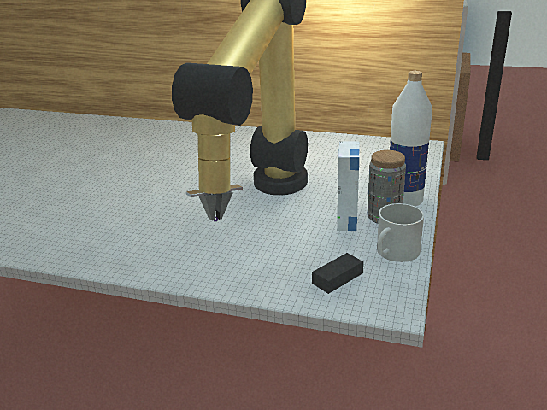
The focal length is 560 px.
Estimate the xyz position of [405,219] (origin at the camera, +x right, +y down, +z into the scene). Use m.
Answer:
(0.277, 0.031, 1.171)

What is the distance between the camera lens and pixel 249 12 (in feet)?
3.764

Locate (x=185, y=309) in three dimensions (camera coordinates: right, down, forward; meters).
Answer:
(-0.341, 0.408, 2.188)

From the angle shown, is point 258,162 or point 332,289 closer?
point 332,289

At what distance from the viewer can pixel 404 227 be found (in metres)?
1.085

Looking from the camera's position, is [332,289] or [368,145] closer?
[332,289]

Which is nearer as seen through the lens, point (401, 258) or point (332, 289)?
point (332, 289)

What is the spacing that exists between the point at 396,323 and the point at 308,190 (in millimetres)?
533

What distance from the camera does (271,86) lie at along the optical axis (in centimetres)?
130.1

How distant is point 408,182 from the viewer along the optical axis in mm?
1294

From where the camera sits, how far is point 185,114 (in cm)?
104.6

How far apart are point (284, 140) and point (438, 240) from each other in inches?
56.82

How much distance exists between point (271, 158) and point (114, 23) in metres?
0.830

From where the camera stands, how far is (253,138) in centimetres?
138.7

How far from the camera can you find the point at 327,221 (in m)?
1.278

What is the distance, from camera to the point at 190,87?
1013mm

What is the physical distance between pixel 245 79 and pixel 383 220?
38.3cm
